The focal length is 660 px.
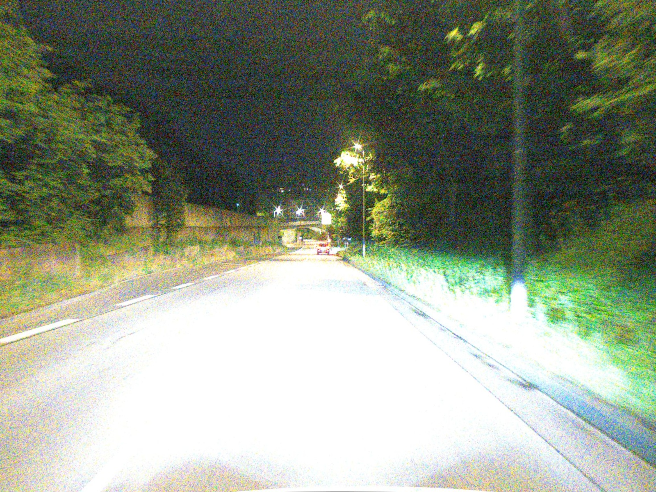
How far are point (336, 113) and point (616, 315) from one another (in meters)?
24.6

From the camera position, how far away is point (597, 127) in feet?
47.6

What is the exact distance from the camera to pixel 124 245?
31.0 metres

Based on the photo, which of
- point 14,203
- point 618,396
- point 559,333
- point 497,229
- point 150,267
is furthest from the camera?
point 150,267

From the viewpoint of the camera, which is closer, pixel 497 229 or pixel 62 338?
pixel 62 338

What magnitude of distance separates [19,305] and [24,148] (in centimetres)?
650

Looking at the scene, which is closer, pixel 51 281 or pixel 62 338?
pixel 62 338

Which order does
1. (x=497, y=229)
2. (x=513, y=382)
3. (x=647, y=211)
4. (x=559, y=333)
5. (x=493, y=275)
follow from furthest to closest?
(x=497, y=229)
(x=493, y=275)
(x=647, y=211)
(x=559, y=333)
(x=513, y=382)

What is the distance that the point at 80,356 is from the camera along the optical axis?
8.97 m

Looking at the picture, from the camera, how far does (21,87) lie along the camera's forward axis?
16.4m

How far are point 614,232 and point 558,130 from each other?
417 cm

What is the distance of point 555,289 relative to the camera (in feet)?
40.5

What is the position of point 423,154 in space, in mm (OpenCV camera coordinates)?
(4247, -3874, 29390)

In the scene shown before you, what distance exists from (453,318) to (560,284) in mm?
2088

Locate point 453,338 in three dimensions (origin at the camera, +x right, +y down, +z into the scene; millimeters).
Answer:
(2100, 1468, 11041)

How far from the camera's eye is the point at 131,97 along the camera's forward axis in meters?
72.1

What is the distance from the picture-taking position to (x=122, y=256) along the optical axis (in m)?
30.1

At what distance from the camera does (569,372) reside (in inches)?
272

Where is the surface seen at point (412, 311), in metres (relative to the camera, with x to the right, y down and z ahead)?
(1.98, 1.46, 15.50)

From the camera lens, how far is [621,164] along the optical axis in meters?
15.1

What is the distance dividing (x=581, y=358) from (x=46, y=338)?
8036 millimetres

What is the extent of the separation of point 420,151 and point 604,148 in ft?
46.8
